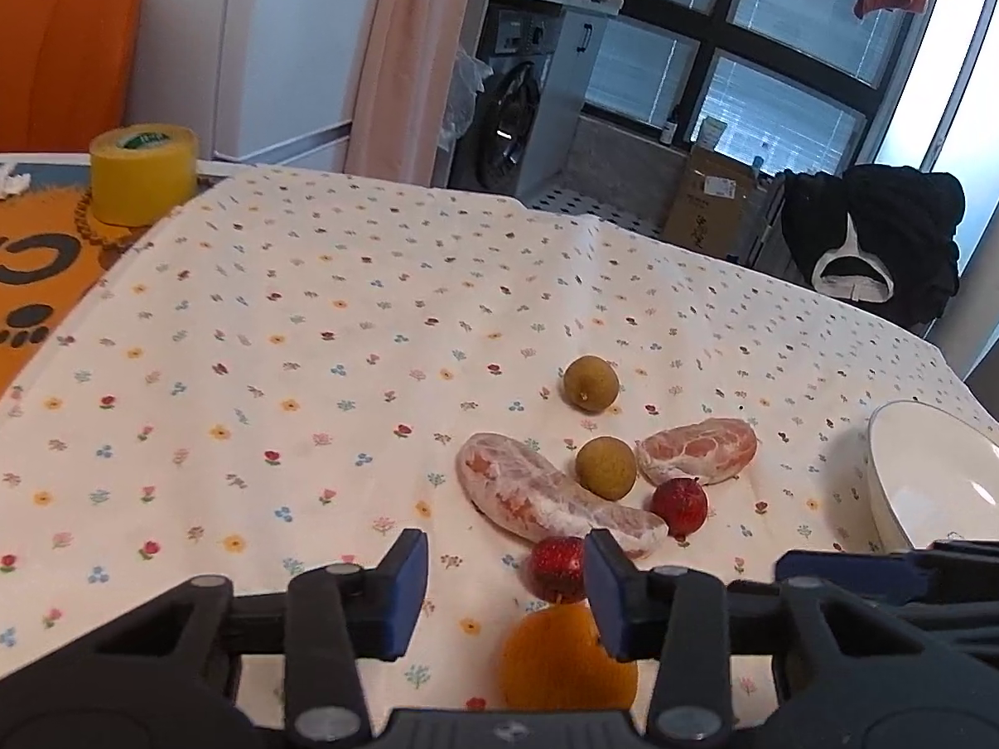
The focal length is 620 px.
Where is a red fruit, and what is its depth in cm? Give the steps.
Location: (682, 503)
Endpoints: (665, 482), (698, 528)
Span in pixels = √((698 − 665)² + (528 − 482)²) = 57 px
Physical span ≈ 2.4 cm
Distance = focal length × physical span / span in pixels = 620 × 2.4 / 57 = 26.1 cm
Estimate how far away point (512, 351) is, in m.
0.323
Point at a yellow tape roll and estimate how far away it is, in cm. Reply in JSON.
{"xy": [144, 166], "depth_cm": 32.6}
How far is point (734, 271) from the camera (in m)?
0.517
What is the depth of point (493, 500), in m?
0.228
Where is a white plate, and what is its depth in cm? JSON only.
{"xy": [940, 480], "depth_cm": 32.1}
